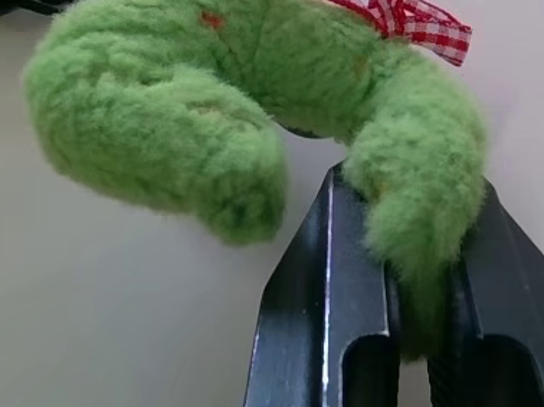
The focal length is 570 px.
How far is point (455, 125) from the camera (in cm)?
7.5
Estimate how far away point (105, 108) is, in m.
0.07
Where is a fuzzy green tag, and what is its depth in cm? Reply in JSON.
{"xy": [246, 104], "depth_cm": 7.5}
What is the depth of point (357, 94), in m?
0.09
